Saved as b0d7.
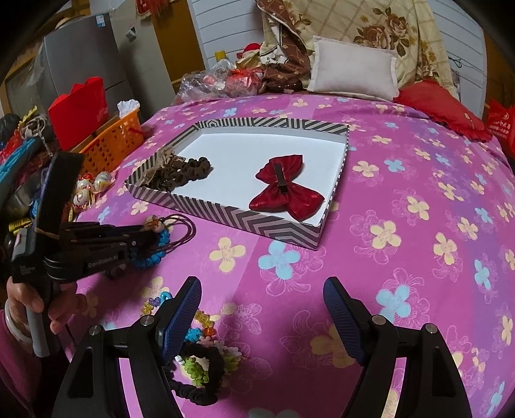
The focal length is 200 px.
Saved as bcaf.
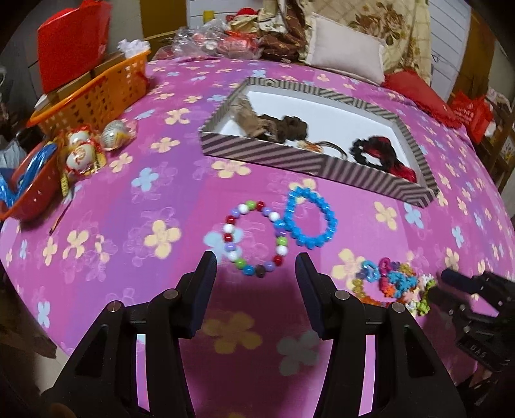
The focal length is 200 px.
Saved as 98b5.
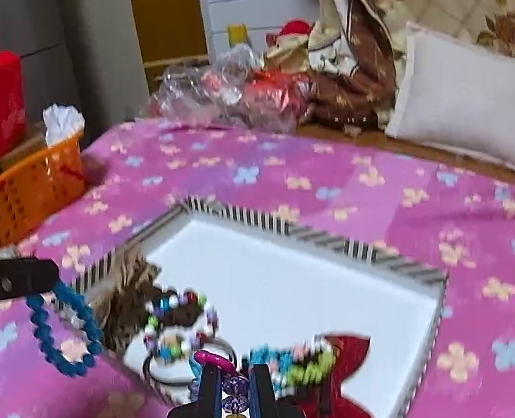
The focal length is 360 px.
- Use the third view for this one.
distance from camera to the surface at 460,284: 14 inches.
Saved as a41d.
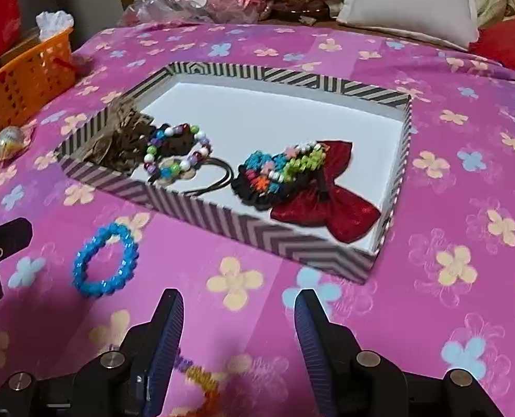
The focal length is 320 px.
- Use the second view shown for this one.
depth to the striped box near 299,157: 8 inches.
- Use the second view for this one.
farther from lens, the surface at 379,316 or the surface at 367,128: The surface at 367,128.
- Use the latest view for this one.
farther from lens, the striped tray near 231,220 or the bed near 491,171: The bed.
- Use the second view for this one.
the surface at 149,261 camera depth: 6 inches.
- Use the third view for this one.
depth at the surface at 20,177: 19 inches.
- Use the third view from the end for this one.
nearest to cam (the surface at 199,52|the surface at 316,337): The surface at 316,337.
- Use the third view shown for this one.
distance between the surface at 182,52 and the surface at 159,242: 44 inches.
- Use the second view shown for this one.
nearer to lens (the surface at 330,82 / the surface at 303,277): The surface at 303,277.
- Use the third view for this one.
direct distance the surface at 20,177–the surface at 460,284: 25 inches.
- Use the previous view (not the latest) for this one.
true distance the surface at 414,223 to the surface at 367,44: 25 inches.
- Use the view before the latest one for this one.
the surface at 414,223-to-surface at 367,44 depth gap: 17 inches.
